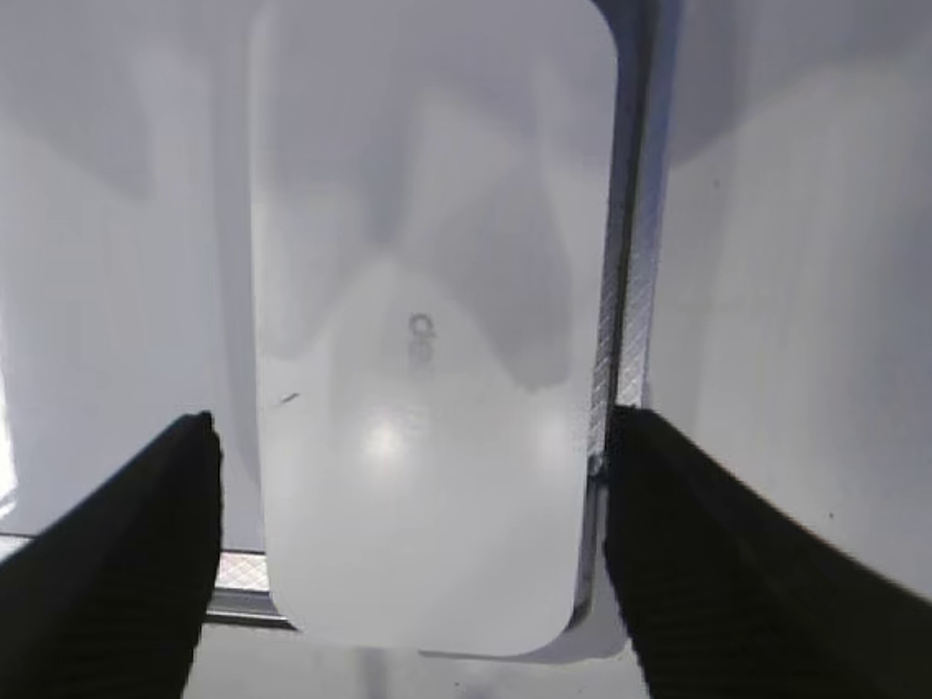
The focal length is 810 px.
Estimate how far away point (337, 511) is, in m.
0.15
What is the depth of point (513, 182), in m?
0.14
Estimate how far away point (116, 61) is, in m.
0.17
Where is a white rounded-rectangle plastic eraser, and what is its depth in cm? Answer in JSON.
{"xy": [433, 111], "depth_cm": 13.5}
